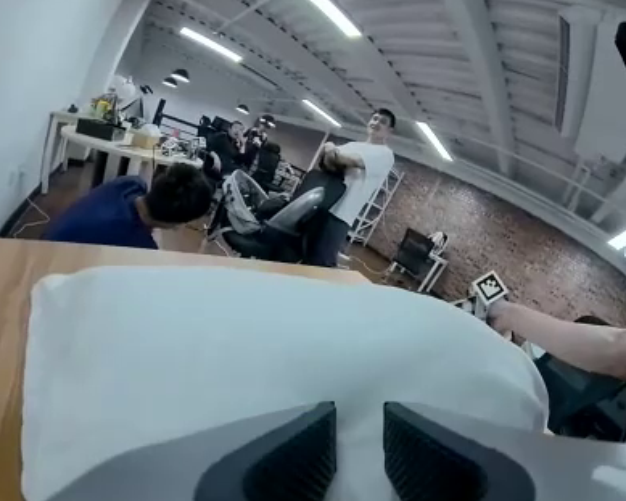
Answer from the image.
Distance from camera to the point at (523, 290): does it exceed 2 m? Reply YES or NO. YES
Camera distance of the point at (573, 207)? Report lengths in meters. 2.66 m
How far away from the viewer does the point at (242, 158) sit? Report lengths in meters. 3.51 m
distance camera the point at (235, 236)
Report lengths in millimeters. 1609 mm
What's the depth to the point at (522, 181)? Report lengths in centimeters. 356 cm
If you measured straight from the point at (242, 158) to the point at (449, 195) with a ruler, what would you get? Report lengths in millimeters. 4146 mm
